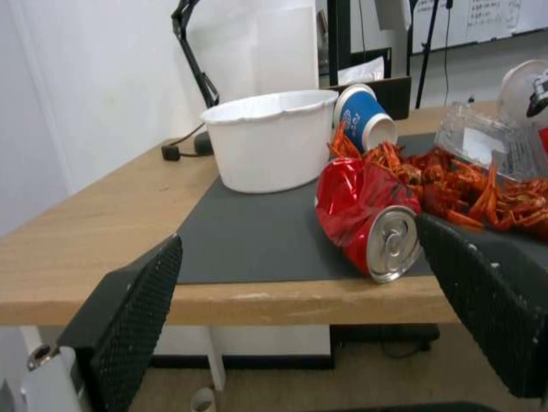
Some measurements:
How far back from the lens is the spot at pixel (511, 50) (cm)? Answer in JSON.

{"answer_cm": 238.9}

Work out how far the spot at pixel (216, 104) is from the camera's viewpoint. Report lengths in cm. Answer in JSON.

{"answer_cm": 70.9}

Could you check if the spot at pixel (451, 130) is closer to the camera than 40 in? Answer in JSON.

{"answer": true}

